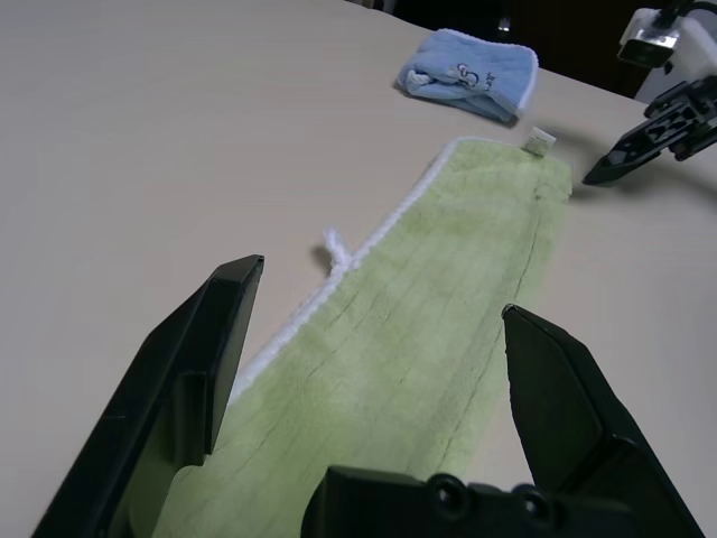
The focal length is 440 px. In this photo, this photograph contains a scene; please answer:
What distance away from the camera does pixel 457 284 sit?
0.901ft

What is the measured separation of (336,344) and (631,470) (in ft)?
0.538

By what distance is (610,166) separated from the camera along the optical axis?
36.5 centimetres

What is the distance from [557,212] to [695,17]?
0.617 ft

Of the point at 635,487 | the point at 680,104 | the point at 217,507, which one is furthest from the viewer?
the point at 680,104

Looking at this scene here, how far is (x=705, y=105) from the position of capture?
0.334 m

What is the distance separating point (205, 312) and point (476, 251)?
9.29 inches

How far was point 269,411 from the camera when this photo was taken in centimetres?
19.8

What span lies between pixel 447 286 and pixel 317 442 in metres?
0.126

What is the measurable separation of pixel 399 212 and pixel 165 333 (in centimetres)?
24.0

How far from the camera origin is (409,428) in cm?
20.5

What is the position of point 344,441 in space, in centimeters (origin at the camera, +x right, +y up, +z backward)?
(-0.6, -7.5, -19.6)

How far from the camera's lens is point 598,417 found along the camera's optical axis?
8.1cm

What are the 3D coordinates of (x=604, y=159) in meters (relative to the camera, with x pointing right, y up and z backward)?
(0.206, 0.094, -0.367)

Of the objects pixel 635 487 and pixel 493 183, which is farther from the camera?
pixel 493 183

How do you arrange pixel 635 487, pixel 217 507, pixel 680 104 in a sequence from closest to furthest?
pixel 635 487, pixel 217 507, pixel 680 104

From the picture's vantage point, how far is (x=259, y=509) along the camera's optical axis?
0.170m

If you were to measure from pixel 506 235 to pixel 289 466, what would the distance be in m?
0.216

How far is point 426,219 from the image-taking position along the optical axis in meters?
0.310

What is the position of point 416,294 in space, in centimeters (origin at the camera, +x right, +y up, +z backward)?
(3.4, -1.3, -26.3)

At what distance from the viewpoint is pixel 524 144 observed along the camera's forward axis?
428 mm

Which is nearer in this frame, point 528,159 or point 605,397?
point 605,397

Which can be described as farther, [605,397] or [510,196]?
[510,196]
